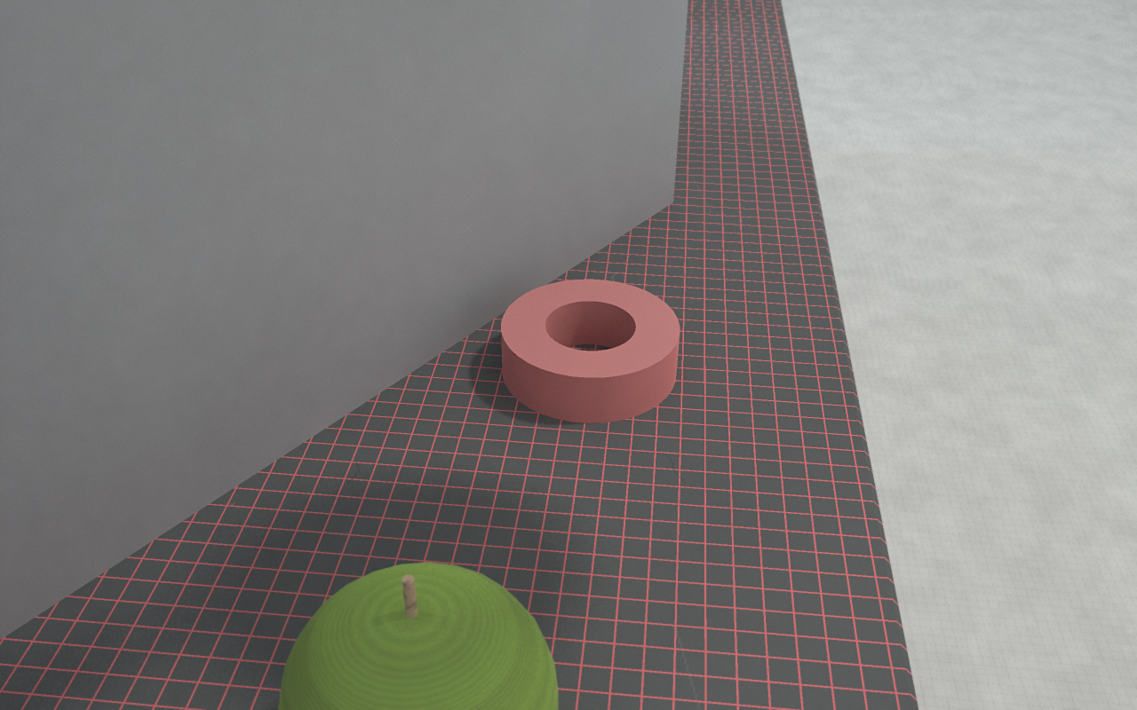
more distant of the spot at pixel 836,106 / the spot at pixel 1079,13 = spot at pixel 1079,13
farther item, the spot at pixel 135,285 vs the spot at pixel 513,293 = spot at pixel 513,293
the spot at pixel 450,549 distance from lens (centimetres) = 31.9
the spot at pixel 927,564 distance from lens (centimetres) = 123.3
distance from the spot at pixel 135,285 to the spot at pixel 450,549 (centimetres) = 11.4
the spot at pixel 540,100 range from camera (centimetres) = 39.5
